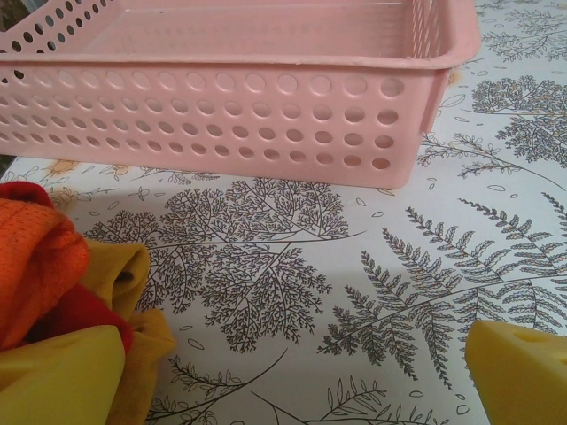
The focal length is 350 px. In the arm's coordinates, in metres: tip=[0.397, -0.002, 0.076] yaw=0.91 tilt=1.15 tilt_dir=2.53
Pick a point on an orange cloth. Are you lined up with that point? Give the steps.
Orange cloth: at (44, 256)
Spot straight below the gripper: (308, 391)
Gap right in the picture ≈ -0.062 m
Gap up in the picture ≈ 0.014 m
Picture right, in the arm's axes = (cos(yaw), sin(yaw)) = (cos(0.91), sin(0.91)) = (0.614, 0.790)
Picture up, in the arm's axes = (-sin(yaw), cos(yaw)) = (-0.790, 0.614)
Move = gap right · picture right + gap up · picture up = -0.062 · (0.614, 0.790) + 0.014 · (-0.790, 0.614) = (-0.049, -0.040) m
Goal = tip + move = (0.397, -0.002) + (-0.049, -0.040) = (0.348, -0.042) m
Length of the move = √((-0.049)² + (-0.040)²) = 0.063 m
Lined up (within 0.02 m)? 0.063 ≥ 0.02, so no
